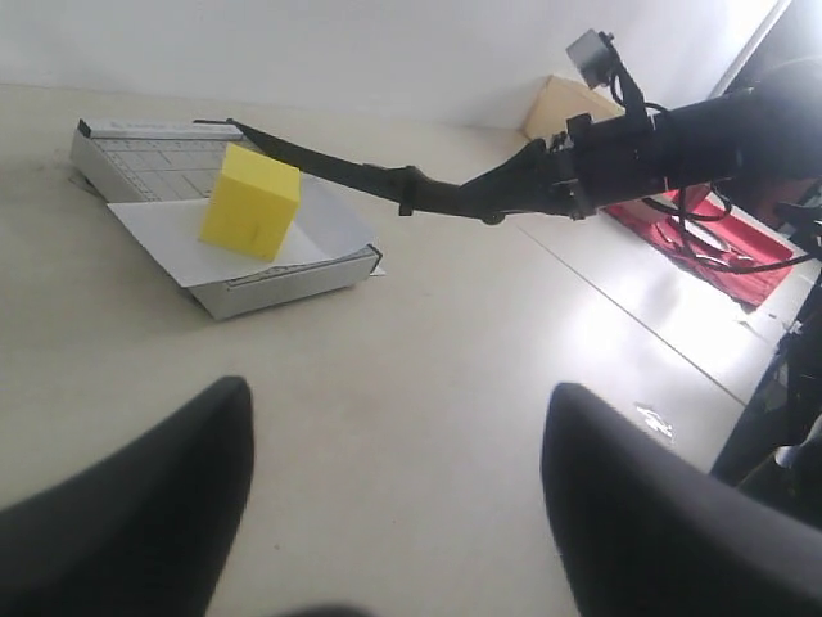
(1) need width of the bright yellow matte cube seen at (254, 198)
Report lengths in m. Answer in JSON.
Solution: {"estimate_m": 0.062}
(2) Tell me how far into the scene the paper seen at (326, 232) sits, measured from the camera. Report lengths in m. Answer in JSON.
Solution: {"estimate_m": 0.573}
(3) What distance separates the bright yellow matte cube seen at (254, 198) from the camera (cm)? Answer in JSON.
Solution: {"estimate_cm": 46.6}
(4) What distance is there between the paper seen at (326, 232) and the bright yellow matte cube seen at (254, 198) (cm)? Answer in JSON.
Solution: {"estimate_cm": 11.6}
